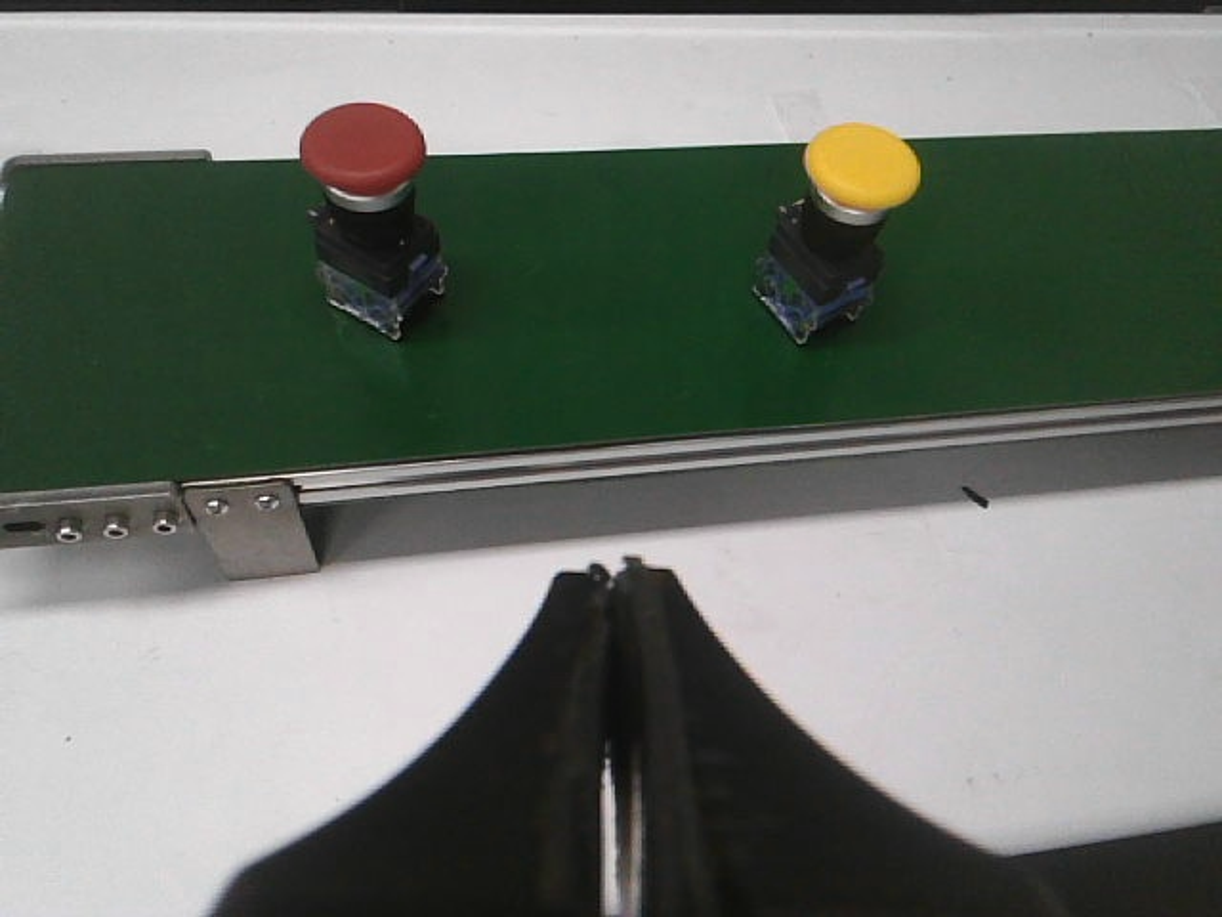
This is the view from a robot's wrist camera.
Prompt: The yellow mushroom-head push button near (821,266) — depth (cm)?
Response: ~32.4 cm

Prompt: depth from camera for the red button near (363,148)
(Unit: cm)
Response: ~28.5 cm

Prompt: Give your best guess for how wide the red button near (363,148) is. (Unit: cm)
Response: ~3.6 cm

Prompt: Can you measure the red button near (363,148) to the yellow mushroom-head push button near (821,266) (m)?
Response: ~0.156 m

